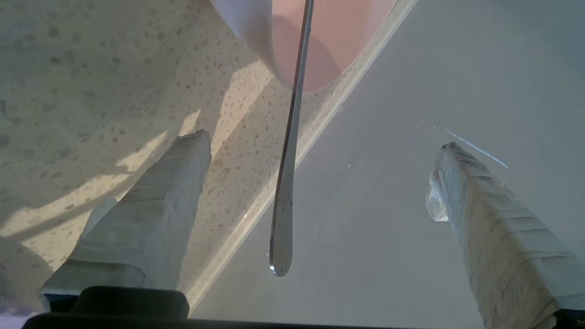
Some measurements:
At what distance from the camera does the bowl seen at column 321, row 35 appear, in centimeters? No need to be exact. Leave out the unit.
16

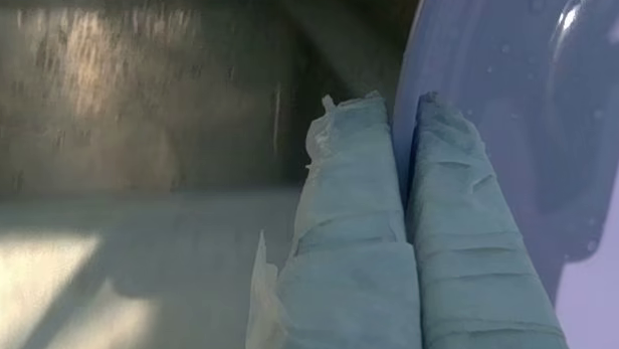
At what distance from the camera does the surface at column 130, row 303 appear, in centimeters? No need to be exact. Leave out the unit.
16

